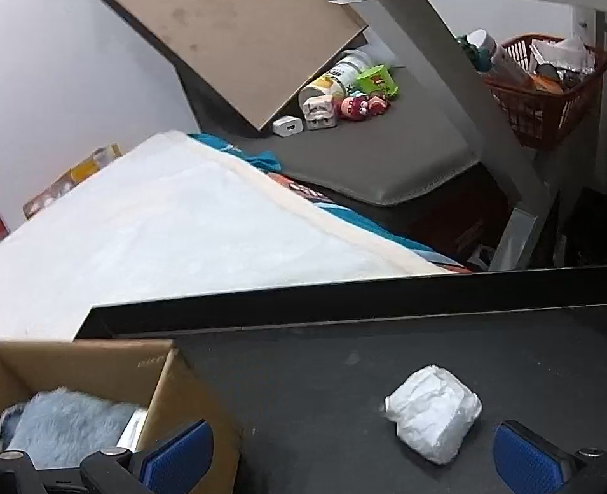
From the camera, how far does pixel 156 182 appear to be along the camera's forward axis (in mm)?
562

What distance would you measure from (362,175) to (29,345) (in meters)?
0.37

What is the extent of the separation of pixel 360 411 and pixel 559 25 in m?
0.62

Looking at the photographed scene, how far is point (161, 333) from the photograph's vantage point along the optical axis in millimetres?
335

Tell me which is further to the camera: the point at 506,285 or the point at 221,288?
the point at 221,288

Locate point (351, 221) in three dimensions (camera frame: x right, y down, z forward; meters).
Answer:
(0.039, -0.021, 0.386)

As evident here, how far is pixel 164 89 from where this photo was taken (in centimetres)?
148.1

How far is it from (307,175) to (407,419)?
0.36 m

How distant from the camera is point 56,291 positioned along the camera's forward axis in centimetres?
44.1

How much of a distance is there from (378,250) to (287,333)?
8.9 centimetres

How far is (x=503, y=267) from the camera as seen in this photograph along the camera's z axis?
23.01 inches

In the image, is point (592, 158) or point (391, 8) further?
point (592, 158)

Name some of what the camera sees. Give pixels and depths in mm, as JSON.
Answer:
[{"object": "box", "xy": [194, 392], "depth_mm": 193}, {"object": "red basket", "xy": [543, 81], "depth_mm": 468}, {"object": "crumpled white tissue", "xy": [432, 412], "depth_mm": 205}, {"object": "leaning board", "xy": [218, 4], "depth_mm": 659}]

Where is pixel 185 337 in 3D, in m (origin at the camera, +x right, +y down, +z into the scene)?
(-0.085, 0.063, 0.327)

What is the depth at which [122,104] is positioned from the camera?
141.1 cm

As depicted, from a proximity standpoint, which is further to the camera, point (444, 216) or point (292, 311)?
point (444, 216)

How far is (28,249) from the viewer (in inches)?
21.56

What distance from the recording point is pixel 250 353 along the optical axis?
0.30m
